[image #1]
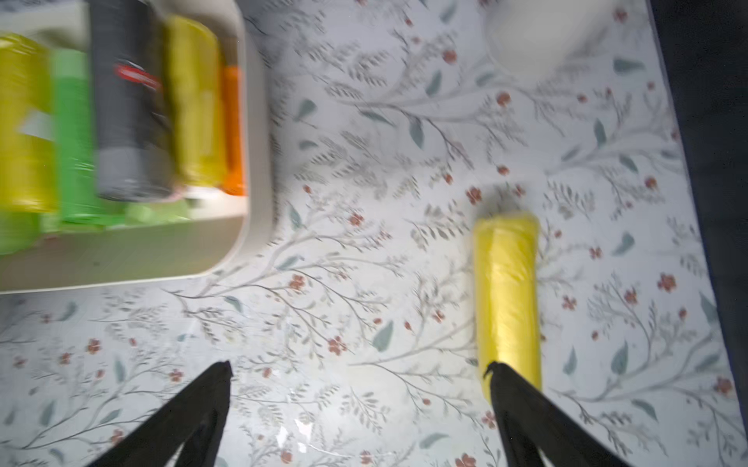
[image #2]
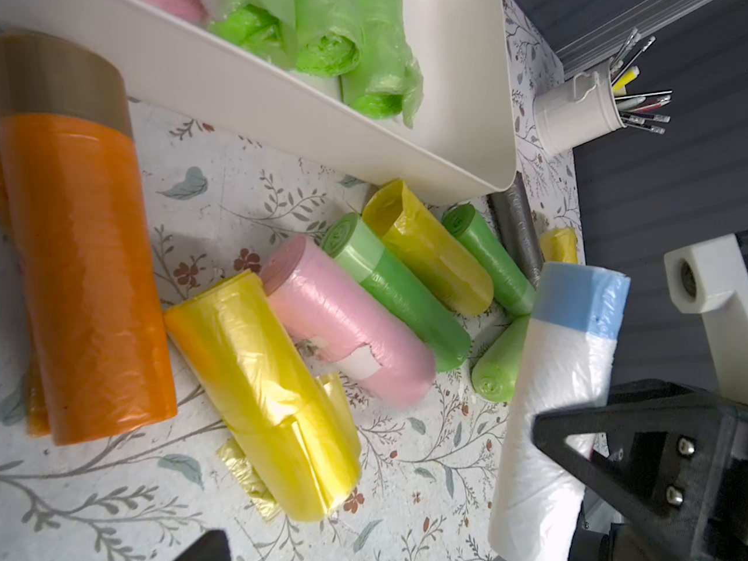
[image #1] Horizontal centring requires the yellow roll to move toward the left.
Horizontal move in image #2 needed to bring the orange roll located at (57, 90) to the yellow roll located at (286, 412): right.
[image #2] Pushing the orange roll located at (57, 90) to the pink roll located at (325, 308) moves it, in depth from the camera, farther
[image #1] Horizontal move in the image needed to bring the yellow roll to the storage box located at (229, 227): left.
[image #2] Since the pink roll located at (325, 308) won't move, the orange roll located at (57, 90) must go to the right in the image to meet it.
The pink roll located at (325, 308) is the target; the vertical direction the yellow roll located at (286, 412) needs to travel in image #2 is up.
